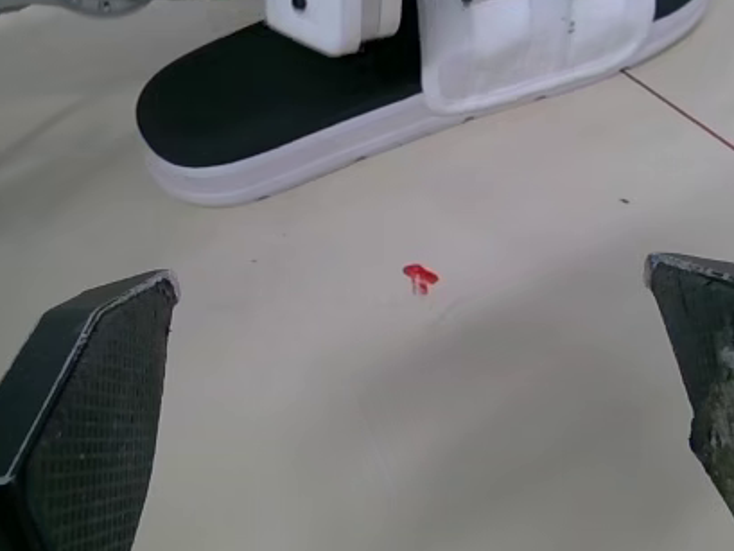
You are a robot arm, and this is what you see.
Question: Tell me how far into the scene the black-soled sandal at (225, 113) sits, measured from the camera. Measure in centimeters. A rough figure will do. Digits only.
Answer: 28

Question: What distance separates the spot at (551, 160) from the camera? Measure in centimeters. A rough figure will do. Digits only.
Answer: 27

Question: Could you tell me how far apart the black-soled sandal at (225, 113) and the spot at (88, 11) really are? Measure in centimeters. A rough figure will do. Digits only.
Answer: 6

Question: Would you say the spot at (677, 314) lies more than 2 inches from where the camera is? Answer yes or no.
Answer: Yes

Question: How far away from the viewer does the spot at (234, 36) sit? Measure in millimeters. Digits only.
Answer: 311

